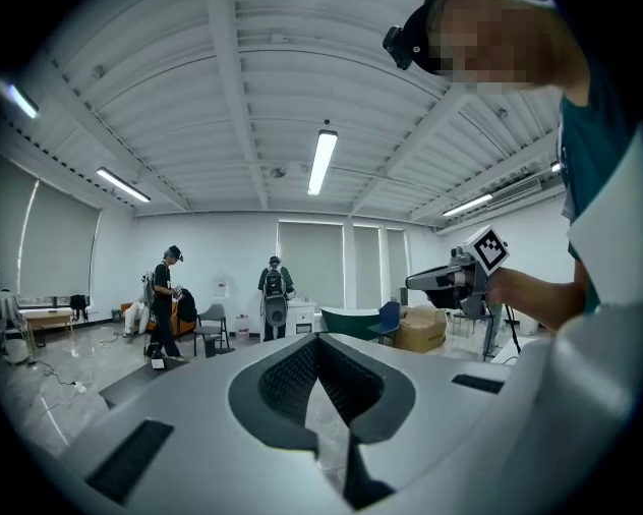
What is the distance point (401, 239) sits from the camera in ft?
13.71

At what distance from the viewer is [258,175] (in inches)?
85.03

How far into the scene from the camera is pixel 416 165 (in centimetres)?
204.3

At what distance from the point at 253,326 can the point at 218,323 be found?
0.76 meters

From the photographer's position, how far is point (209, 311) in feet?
7.44

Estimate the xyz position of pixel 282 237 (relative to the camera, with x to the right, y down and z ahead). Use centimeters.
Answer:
(-92.3, -46.8, 353.7)

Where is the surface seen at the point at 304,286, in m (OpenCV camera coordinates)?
(-0.386, 0.668, 3.474)

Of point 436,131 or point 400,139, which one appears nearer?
point 436,131

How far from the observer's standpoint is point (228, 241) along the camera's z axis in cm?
317.0

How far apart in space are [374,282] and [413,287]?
3.80 m

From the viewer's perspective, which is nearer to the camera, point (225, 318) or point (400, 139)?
point (400, 139)

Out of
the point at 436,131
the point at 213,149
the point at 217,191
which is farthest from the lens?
the point at 217,191

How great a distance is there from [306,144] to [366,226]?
107.15 inches

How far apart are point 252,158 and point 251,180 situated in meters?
0.88

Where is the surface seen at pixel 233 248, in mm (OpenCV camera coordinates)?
(-1974, -194, 3173)

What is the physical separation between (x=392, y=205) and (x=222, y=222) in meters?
4.13

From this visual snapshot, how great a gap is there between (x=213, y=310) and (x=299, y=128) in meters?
3.08

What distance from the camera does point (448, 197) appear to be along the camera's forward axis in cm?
251.6

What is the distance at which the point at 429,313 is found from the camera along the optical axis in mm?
2266

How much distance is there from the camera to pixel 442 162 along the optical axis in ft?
6.09

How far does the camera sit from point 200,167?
1.89 meters

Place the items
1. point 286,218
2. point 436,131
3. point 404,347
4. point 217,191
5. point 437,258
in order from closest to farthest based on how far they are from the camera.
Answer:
point 436,131, point 404,347, point 217,191, point 286,218, point 437,258

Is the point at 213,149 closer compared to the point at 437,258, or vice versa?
the point at 213,149
